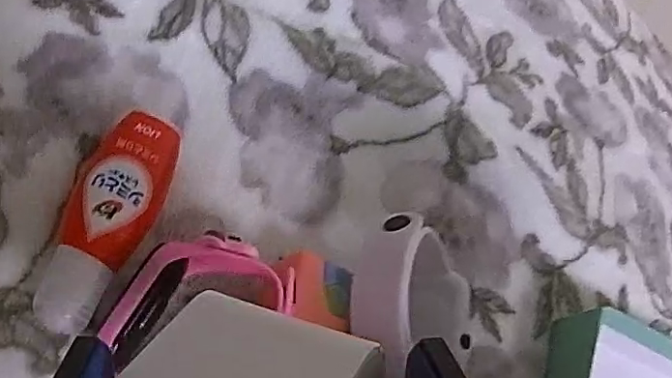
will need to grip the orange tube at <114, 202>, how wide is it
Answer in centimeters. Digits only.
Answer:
2.7
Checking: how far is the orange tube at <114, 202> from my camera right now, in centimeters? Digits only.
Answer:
18.0
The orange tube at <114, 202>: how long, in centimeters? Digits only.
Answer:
7.6
